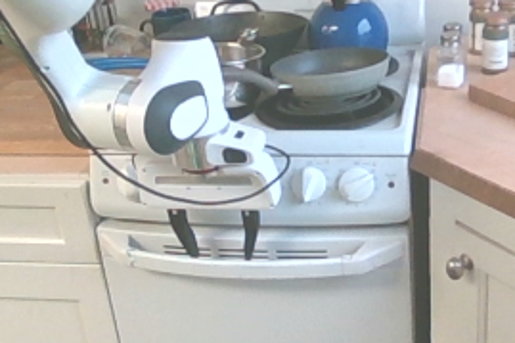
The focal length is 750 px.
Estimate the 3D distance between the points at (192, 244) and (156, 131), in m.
0.282
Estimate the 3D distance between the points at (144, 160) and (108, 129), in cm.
15.4
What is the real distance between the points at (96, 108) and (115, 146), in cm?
5.3
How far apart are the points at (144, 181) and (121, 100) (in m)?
0.202
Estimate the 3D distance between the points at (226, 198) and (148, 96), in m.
0.224
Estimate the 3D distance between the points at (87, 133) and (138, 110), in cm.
8.6
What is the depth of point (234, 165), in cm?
100.6
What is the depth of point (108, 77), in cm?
93.2
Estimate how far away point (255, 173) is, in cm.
101.0
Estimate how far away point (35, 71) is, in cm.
86.5
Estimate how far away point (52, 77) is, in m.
0.871
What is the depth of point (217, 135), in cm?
99.6
